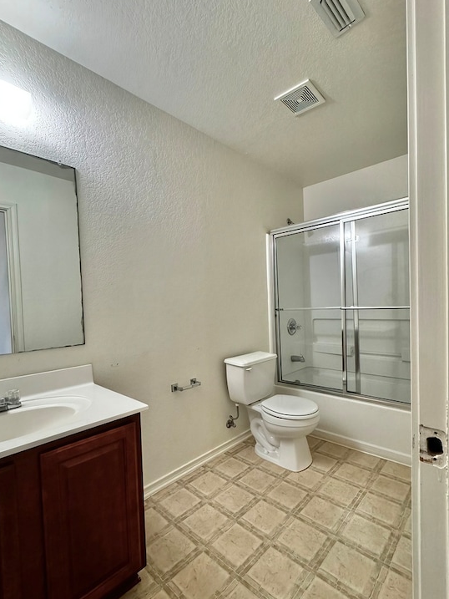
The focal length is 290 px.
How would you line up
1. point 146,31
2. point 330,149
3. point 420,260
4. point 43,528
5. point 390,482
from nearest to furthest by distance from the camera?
point 420,260 < point 43,528 < point 146,31 < point 390,482 < point 330,149

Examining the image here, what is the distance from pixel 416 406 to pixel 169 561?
1456mm

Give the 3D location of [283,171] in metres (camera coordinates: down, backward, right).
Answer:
(-1.22, -2.83, 0.57)

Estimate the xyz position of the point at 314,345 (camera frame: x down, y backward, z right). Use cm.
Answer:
(49, -294, 93)

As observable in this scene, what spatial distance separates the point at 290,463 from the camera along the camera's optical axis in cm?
195

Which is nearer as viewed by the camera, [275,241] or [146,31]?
[146,31]

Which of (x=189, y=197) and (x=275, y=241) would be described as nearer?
(x=189, y=197)

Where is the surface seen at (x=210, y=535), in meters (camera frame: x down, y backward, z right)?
(1.22, -1.42, -0.07)

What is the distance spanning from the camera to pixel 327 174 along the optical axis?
9.45 feet

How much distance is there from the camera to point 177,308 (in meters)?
1.97

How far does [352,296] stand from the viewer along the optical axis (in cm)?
249

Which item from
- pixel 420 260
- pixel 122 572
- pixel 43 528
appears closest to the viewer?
pixel 420 260

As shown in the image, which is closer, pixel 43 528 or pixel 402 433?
pixel 43 528

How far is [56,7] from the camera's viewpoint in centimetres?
134

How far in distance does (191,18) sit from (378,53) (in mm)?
959

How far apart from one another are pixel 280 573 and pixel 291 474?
2.40ft

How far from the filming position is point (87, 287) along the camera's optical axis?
1.59m

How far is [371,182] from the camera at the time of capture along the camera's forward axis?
272 cm

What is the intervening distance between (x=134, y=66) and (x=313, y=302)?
2.32m

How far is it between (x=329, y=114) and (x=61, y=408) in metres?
2.35

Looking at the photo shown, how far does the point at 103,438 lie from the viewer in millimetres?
1059

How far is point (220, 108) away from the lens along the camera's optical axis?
194 cm

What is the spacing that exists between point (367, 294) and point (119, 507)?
2.36 metres
